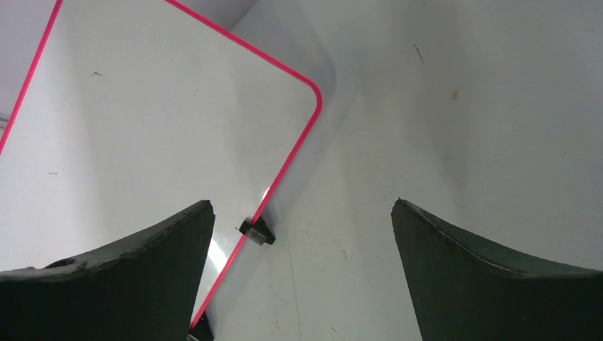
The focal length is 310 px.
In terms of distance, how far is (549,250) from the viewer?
174 mm

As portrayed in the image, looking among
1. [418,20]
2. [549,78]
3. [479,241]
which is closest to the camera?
[479,241]

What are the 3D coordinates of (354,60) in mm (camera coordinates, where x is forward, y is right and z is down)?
(327, 54, -120)

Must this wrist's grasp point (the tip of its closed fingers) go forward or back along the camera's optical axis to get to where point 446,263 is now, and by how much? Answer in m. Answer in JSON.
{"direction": "back", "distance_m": 0.056}

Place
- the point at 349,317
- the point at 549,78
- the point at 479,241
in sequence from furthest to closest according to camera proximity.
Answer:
the point at 349,317
the point at 549,78
the point at 479,241

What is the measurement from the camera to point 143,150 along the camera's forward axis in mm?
336

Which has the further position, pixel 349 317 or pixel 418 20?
pixel 418 20

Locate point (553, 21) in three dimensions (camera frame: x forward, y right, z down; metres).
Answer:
(0.205, 0.169, -0.102)

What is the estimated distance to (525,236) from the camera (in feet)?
0.603

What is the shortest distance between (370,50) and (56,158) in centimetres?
36.9

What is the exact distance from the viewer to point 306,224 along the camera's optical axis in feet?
1.020

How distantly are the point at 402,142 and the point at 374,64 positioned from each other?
0.314 ft

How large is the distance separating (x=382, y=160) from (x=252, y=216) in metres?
0.155

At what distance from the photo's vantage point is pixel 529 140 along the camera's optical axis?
0.642ft

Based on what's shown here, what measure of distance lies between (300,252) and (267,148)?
11.2cm

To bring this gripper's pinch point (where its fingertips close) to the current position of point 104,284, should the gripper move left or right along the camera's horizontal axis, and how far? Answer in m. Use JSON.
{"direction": "left", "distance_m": 0.044}

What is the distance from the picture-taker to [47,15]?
21.13 inches

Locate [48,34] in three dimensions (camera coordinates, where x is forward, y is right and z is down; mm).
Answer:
(325, -274, -148)

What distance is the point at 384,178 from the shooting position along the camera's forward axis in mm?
262

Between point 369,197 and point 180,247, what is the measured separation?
189mm

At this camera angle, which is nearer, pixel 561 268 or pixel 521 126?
pixel 561 268

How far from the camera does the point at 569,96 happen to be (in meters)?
0.187

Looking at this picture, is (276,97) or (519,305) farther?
(276,97)

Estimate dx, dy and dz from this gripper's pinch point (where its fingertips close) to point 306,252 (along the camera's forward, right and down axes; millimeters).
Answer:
(151, 3, 62)

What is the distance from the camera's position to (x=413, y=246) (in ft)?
0.396

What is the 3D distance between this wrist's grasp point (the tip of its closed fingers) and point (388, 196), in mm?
127

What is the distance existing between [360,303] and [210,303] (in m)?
0.225
